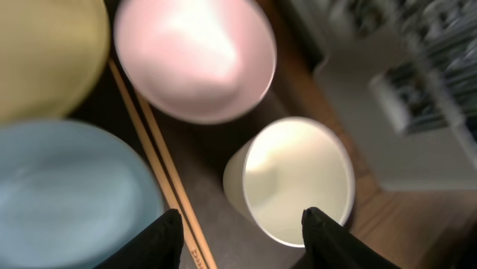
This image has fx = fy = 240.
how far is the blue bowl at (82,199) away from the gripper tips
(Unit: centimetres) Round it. 14
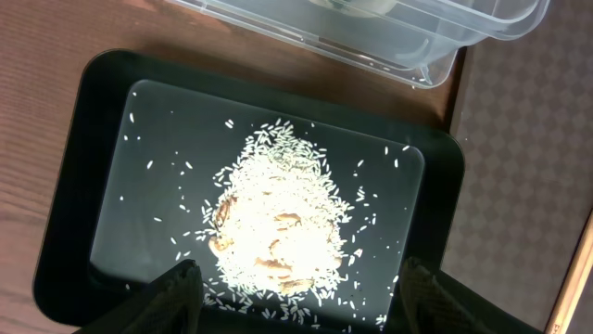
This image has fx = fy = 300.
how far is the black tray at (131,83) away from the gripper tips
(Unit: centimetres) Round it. 21
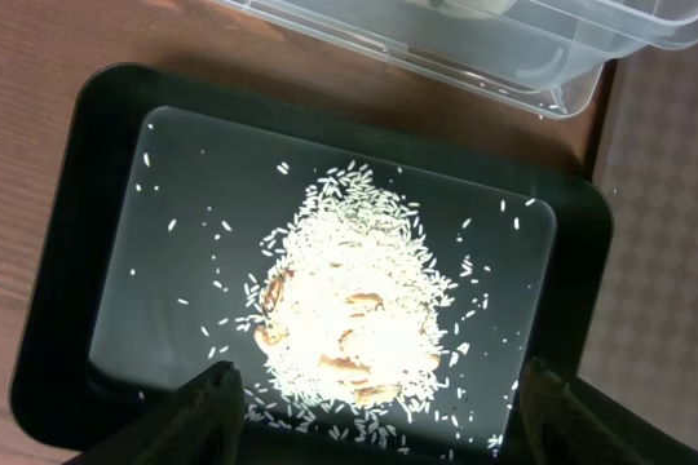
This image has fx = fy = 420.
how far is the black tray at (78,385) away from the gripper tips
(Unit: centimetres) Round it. 22
